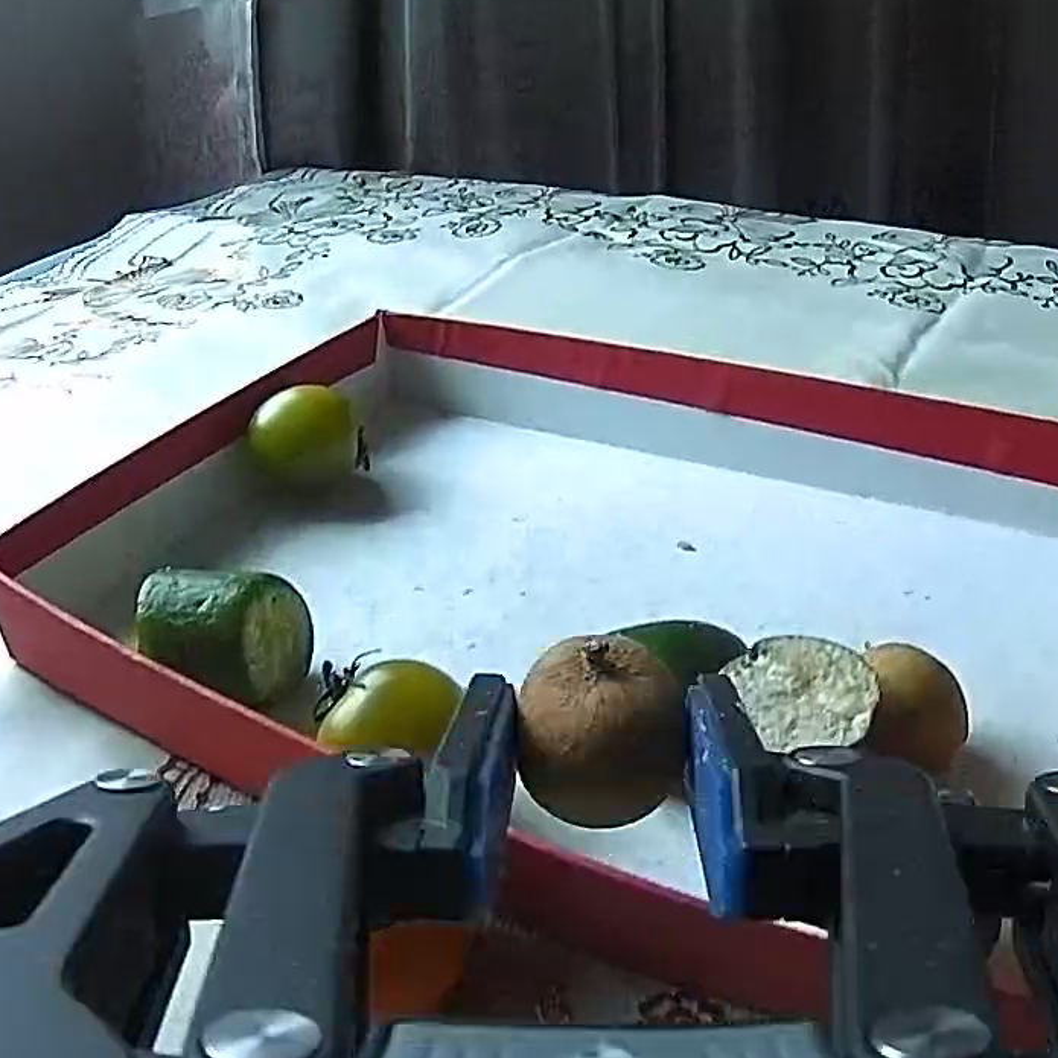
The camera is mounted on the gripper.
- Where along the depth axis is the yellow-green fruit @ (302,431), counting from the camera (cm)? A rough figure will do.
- Somewhere near 34 centimetres.
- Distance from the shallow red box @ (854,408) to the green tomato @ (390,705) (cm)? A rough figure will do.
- I get 18 centimetres.
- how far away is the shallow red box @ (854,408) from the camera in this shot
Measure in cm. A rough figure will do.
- About 33 centimetres.
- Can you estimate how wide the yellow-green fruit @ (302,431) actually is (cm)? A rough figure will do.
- Maybe 4 centimetres.
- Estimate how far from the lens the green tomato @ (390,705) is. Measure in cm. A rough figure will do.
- That's 22 centimetres.
